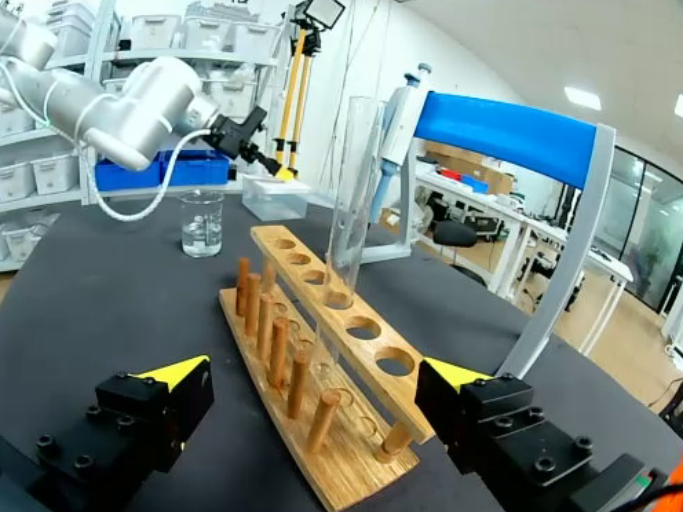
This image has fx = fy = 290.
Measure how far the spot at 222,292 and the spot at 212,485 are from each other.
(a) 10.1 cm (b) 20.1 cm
(b) 20.1 cm
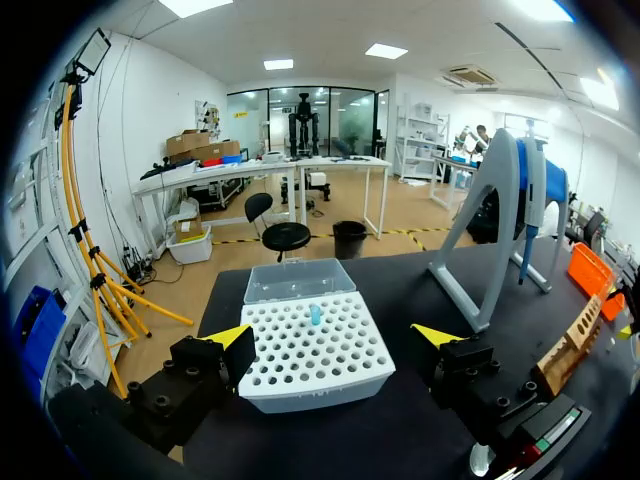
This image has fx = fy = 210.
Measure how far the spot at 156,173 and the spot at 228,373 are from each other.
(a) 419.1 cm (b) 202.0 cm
(b) 202.0 cm
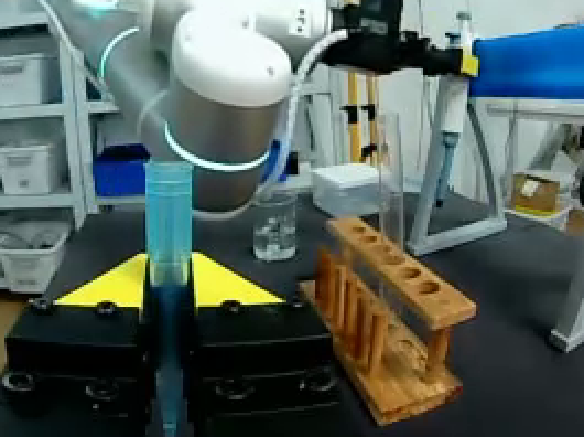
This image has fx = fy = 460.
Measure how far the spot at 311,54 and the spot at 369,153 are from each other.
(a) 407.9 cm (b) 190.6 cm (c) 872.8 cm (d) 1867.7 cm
(b) 190.6 cm
